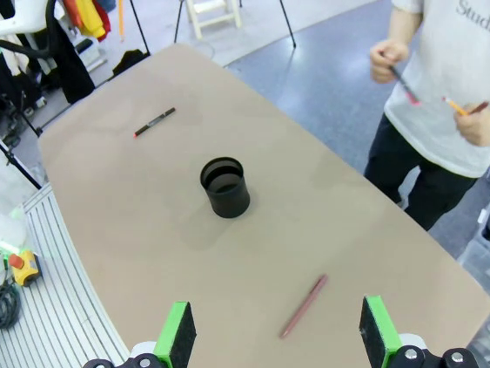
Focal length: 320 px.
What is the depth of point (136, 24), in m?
2.821
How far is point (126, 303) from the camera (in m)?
0.567
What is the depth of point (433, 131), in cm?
69.5
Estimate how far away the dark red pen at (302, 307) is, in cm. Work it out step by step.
Physical span ≈ 14.0 cm
Edges: (281, 339), (325, 275)
Span in pixels = sqrt((325 - 281)^2 + (339 - 275)^2) = 78 px
Depth = focal length * physical span / span in pixels = 320 * 14.0 / 78 = 57.4 cm
